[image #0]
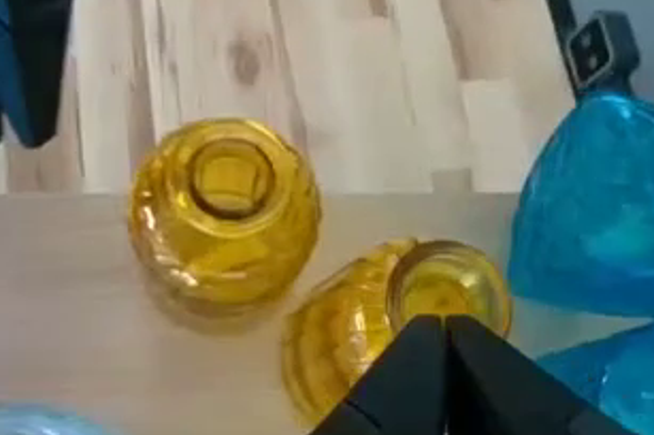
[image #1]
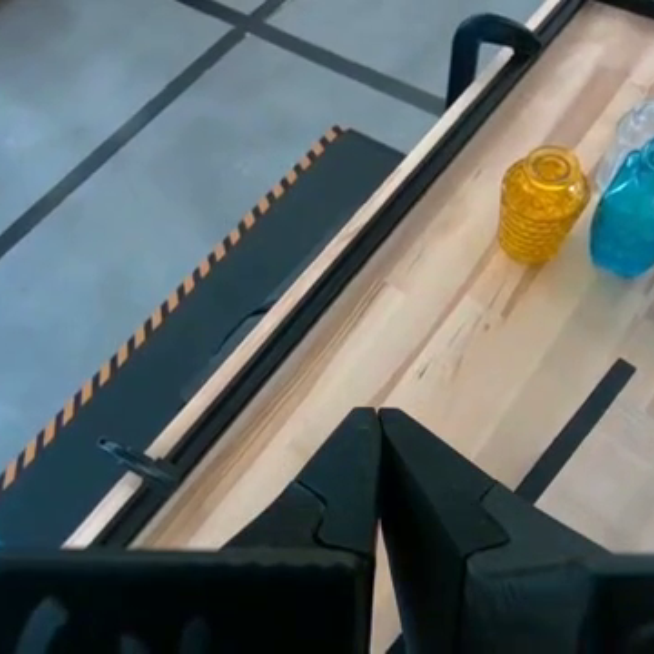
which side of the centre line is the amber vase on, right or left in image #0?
left
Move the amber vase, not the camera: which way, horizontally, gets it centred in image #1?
left
